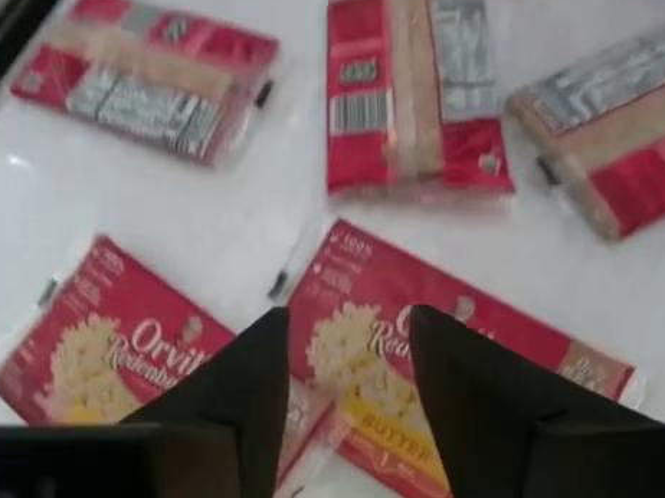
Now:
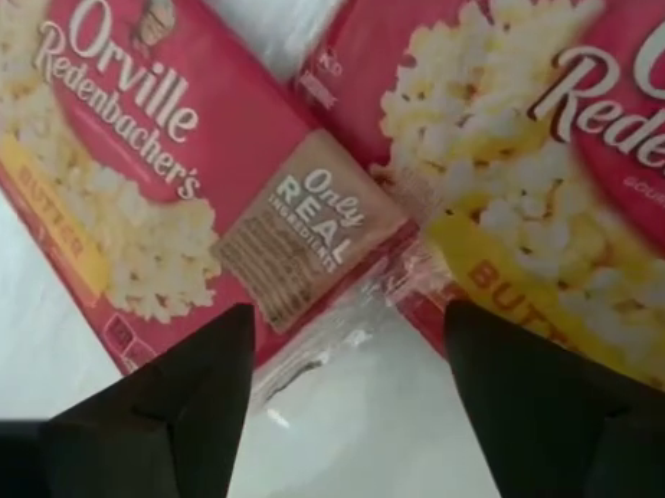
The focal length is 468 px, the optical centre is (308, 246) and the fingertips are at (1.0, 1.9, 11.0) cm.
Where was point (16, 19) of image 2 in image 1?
[92, 335]
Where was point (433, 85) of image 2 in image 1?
[327, 342]
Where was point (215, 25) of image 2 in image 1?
[223, 329]
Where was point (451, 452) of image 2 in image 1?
out of view
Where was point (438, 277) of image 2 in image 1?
[347, 426]
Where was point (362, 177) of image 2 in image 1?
[305, 386]
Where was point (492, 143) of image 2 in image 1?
[356, 360]
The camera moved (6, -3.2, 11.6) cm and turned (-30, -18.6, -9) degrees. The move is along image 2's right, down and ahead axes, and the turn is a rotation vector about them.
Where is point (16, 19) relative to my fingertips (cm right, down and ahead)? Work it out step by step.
Same point in image 1: (92, 335)
Lens distortion: small
With the camera's turn undone = (92, 335) rotated by (30, 18.6, 9) degrees = (262, 62)
Parallax in x = 262 - 16 = 246 px
Pixels from centre = 262 - 308 = -46 px
Depth = (focal length · move right - pixels from centre · move ahead) / parallax = (468 · 6 - (-46) · 11.6) / 246 = (2808 - (-533.6)) / 246 = 3341.6 / 246 = 13.6 cm
Right of the camera ≈ -8.6 cm
Down from the camera ≈ -6.7 cm
From the fingertips = (right, down, depth) - fingertips = (-8.6, -6.7, 13.6) - (1.0, 1.9, 11.0) = (-9.6, -8.6, 2.6) cm
Would closing now pinch that exact spot? no
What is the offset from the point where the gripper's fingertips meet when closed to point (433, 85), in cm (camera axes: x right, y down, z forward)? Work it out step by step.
Same point in image 1: (327, 342)
Lens distortion: small
With the camera's turn undone = (327, 342) rotated by (30, 18.6, 9) degrees = (497, 102)
Parallax in x = 497 - 433 = 64 px
Pixels from centre = 497 - 308 = 189 px
Depth = (focal length · move right - pixels from centre · move ahead) / parallax = (468 · 6 - 189 · 11.6) / 64 = (2808 - 2192.4) / 64 = 615.6 / 64 = 9.6 cm
Right of the camera = (x - centre x) · depth / focal length = (433 - 308) · 9.6 / 468 = 2.6 cm
Down from the camera = (y - centre y) · depth / focal length = (85 - 246) · 9.6 / 468 = -3.3 cm
From the fingertips = (right, down, depth) - fingertips = (2.6, -3.3, 9.6) - (1.0, 1.9, 11.0) = (1.6, -5.2, -1.4) cm
Would closing now pinch that exact spot? no
